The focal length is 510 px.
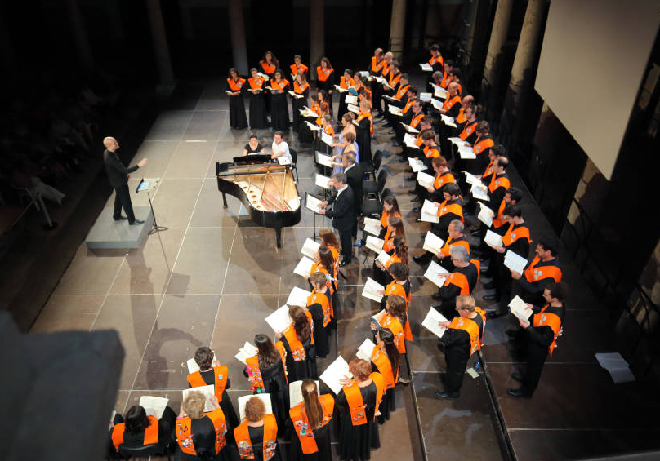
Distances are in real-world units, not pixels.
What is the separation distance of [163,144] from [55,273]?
4.85 meters

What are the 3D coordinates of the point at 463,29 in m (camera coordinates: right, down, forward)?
(4.59, -6.92, 17.56)

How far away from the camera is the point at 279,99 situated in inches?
494

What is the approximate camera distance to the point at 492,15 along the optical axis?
702 inches

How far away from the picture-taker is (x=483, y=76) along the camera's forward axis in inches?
579

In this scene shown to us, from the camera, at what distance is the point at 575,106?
8.07 metres

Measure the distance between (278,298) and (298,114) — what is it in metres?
6.27

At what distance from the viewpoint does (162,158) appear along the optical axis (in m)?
11.9

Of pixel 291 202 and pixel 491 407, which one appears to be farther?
pixel 291 202

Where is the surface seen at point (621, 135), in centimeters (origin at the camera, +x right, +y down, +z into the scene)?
(375, -122, 661)

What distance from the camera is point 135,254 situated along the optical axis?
29.7 feet

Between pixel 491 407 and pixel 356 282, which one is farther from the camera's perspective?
pixel 356 282

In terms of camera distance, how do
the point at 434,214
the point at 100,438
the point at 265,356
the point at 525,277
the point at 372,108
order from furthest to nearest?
1. the point at 372,108
2. the point at 434,214
3. the point at 525,277
4. the point at 265,356
5. the point at 100,438

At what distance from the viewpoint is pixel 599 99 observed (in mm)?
7225

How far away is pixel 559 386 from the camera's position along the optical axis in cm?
652

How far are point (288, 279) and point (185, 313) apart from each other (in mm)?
1728

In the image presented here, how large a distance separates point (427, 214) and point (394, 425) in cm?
323

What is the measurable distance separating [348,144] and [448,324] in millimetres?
4316

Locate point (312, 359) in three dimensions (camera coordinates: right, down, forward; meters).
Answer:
(-0.22, 1.58, 6.24)

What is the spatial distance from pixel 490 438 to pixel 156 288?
546 cm

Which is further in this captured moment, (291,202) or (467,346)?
(291,202)

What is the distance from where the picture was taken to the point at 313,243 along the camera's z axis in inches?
280

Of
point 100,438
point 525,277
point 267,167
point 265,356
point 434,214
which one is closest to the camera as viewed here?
point 100,438
